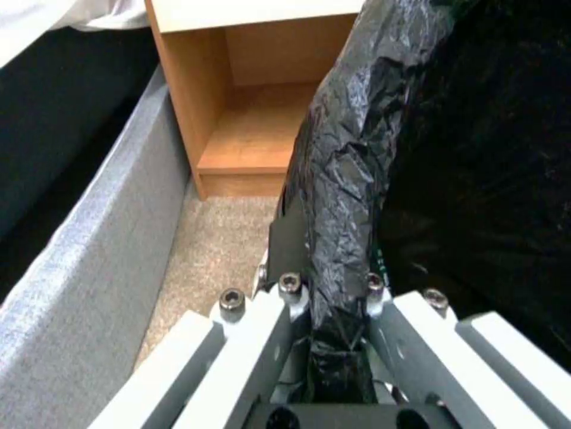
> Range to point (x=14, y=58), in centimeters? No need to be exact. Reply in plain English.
The distance between the lens and point (x=14, y=58) is 33 centimeters.
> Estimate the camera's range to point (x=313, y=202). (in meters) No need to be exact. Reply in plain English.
The camera sees point (x=313, y=202) at a depth of 0.10 meters.
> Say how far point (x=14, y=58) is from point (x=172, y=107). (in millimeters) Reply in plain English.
The distance of point (x=14, y=58) from point (x=172, y=107) is about 290 millimeters.
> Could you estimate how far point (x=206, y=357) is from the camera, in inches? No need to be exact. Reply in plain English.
Relative to the camera, point (x=206, y=357) sits at a depth of 3 inches.
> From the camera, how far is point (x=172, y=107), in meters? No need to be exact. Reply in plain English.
From the viewpoint of this photo, point (x=172, y=107) is 0.61 meters away.
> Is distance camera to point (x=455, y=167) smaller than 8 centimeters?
no
